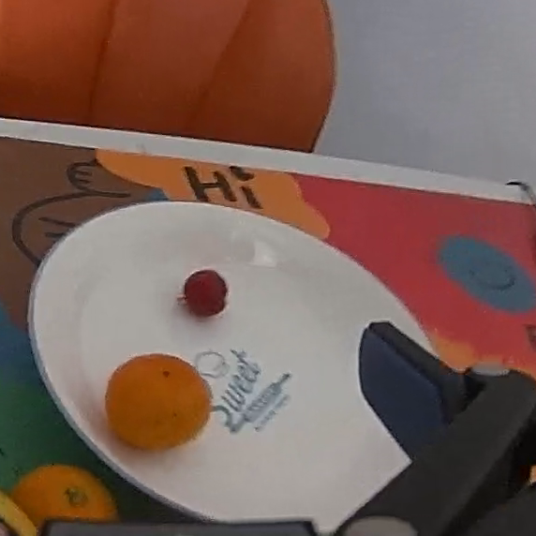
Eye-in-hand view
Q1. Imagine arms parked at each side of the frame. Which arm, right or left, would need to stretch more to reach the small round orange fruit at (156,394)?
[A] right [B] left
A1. A

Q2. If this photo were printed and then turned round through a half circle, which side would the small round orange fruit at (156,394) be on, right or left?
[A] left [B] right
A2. B

